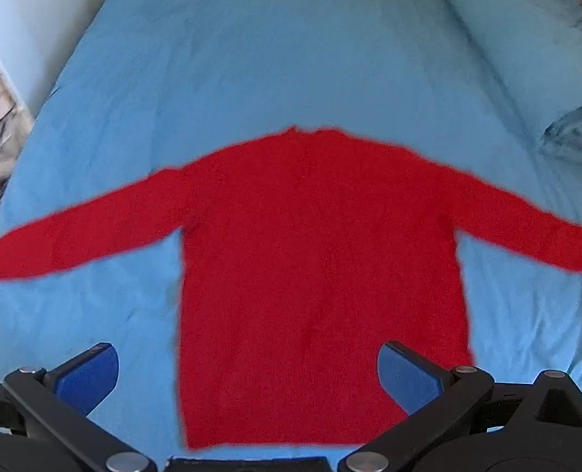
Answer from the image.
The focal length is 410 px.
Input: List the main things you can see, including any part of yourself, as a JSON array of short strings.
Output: ["red long-sleeved garment", "blue fabric surface", "black gripper with blue finger pads"]
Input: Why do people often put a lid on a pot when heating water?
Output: A lid keeps the heat in, so the water boils faster.
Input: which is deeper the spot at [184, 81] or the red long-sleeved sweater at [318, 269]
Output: the spot at [184, 81]
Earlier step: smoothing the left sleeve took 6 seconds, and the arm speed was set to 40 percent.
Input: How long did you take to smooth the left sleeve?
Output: 6 seconds
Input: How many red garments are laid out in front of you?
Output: There is one red garment.
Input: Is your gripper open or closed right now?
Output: It is open
